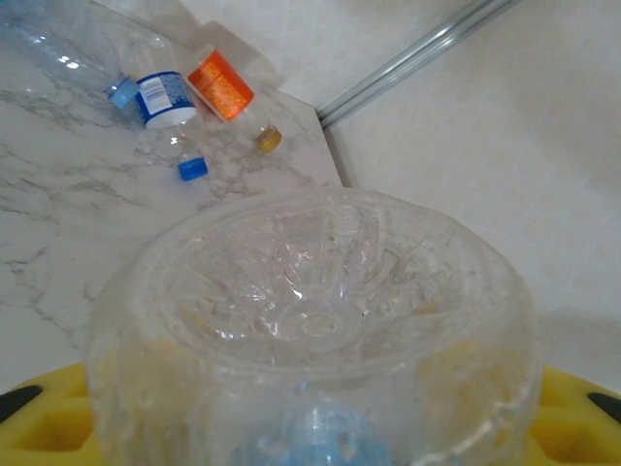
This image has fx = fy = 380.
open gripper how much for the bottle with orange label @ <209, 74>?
5.7 centimetres
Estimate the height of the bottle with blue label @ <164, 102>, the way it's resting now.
5.4 centimetres
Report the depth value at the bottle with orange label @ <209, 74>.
47.1 centimetres
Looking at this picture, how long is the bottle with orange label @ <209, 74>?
15.5 centimetres
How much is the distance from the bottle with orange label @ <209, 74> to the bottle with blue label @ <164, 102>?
10.1 centimetres
